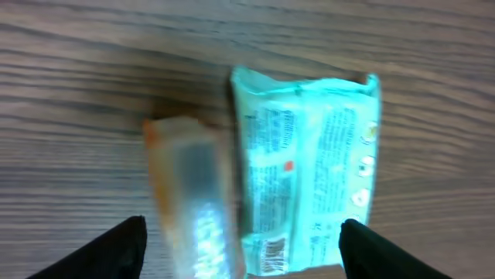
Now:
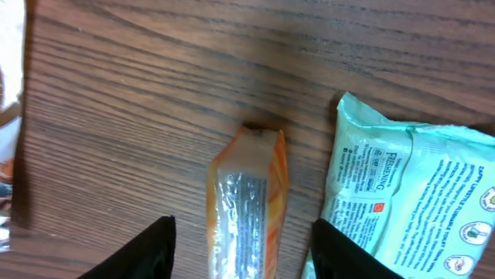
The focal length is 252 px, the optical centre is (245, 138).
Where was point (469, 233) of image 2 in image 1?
[359, 168]
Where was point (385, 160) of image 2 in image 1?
[283, 119]
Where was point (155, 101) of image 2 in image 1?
[34, 108]
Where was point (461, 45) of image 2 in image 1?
[320, 16]
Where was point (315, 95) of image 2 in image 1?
[211, 74]
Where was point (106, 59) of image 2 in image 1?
out of view
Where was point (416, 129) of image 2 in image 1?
[301, 86]
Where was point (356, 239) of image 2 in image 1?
[277, 201]
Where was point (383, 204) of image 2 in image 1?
[291, 161]
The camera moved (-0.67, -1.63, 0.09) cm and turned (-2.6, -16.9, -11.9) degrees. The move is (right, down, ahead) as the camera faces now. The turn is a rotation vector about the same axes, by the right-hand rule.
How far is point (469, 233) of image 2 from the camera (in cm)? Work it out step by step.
In image 1: (359, 168)
Lens distortion: small
Corrected for the turn = (359, 168) rotated by (2.6, 16.9, 11.9) degrees = (454, 197)
Parallax in y = 197 − 233 = -36 px
Pixels from centre = 197 − 138 = 59 px
Depth = (focal length × move down − pixels from centre × move ahead) ÷ parallax = (252 × (-1.63) − 59 × 0.09) ÷ (-36) = (-410.76 − 5.31) ÷ (-36) = -416.07 ÷ (-36) = 11.6 cm
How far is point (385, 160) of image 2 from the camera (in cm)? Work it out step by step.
In image 1: (283, 119)
Lens distortion: small
Corrected for the turn = (283, 119) rotated by (2.6, 16.9, 11.9) degrees = (370, 122)
Parallax in y = 122 − 160 = -38 px
Pixels from centre = 122 − 138 = -16 px
Depth = (focal length × move down − pixels from centre × move ahead) ÷ parallax = (252 × (-1.63) − (-16) × 0.09) ÷ (-38) = (-410.76 − (-1.44)) ÷ (-38) = -409.32 ÷ (-38) = 10.8 cm
